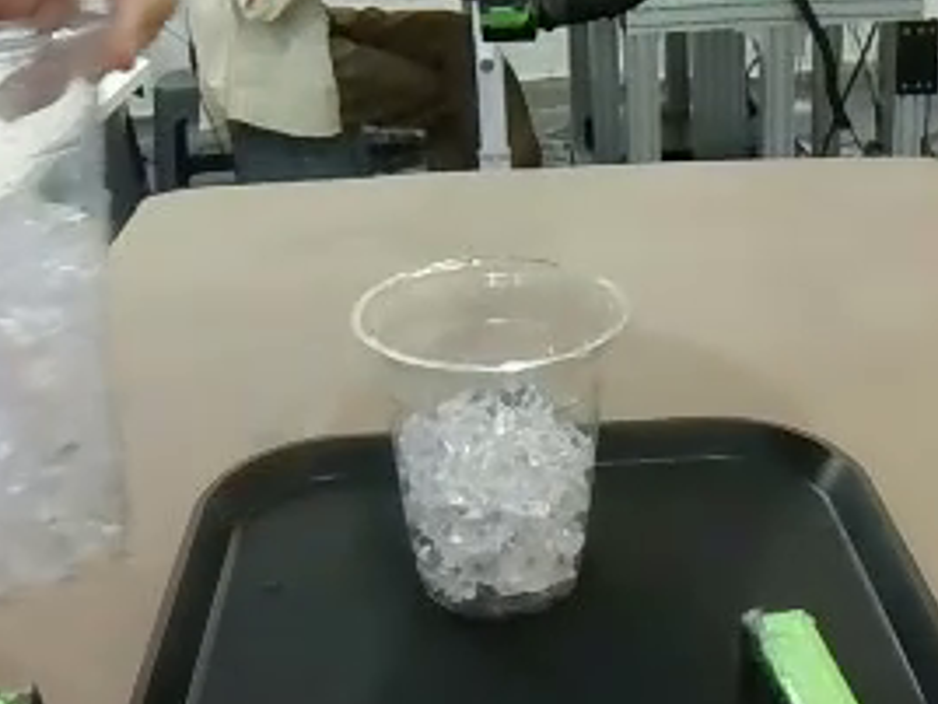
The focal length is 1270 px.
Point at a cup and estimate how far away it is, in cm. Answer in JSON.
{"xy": [467, 467], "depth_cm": 40.5}
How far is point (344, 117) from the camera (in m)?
2.596
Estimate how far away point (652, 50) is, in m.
2.412
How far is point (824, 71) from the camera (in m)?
2.295
